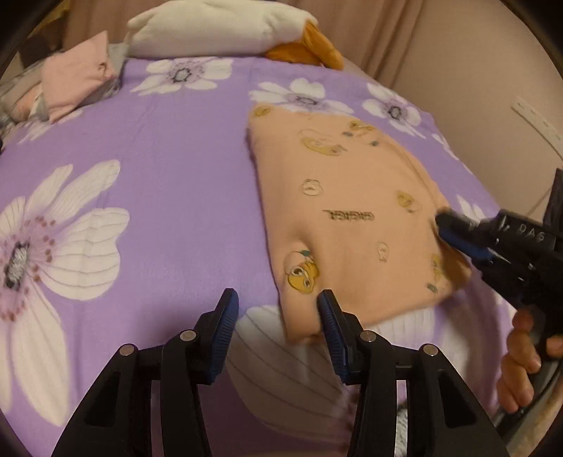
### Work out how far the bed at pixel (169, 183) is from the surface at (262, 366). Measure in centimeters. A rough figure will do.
Best guess: 15 cm.

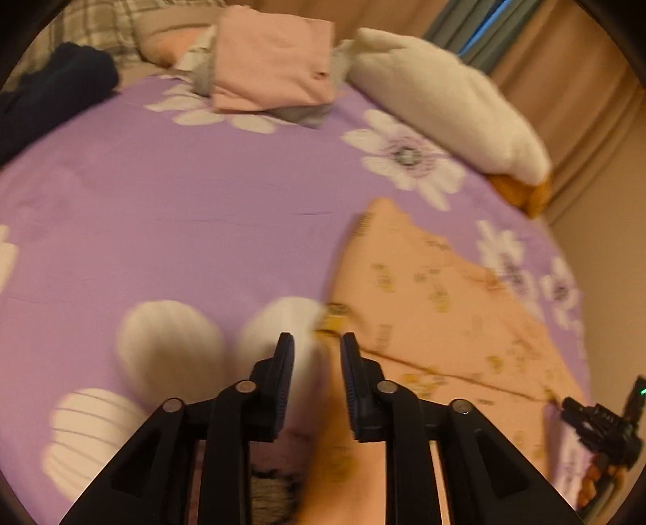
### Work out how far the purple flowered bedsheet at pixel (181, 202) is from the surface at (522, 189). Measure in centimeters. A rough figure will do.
Best guess: 61 cm.

